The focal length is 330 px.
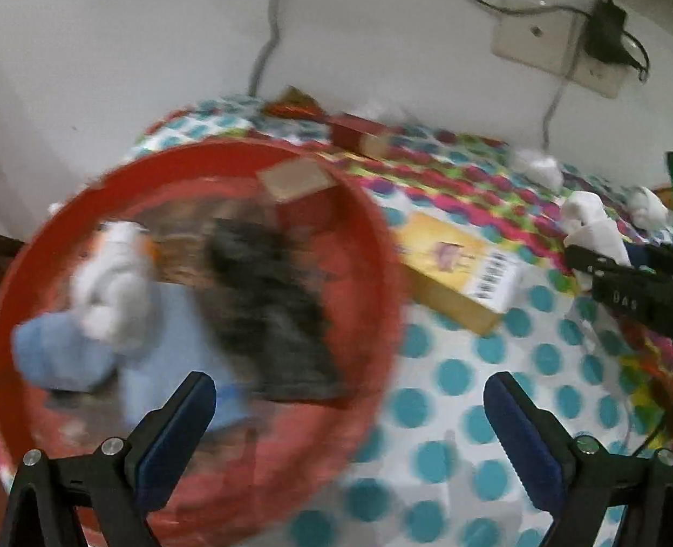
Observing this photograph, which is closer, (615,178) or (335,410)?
(335,410)

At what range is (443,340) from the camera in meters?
0.199

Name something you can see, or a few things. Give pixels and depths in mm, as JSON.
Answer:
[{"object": "round red tray", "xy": [384, 260], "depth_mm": 193}, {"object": "white sock", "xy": [117, 287], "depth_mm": 137}, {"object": "black bag", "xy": [271, 303], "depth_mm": 175}, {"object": "cardboard box", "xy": [298, 179], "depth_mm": 228}]

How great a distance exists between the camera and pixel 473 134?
367mm

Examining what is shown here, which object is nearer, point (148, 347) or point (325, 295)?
point (148, 347)

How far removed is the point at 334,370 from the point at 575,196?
225mm

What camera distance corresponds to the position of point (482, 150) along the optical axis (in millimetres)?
347

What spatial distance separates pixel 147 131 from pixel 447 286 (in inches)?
16.02

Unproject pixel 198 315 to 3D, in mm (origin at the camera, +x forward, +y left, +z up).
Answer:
(180, 80, -24)

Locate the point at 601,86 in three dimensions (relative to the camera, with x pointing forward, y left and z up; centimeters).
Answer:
(25.1, -30.9, 22.5)

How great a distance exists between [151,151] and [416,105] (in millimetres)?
316

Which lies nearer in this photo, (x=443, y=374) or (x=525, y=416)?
(x=525, y=416)

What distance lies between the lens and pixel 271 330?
17.2 cm

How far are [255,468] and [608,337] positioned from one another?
0.264m

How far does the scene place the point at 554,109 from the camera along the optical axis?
11.95 inches

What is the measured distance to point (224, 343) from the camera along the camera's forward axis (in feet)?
0.606

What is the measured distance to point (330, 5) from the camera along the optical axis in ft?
0.935

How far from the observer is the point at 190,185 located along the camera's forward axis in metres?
0.301
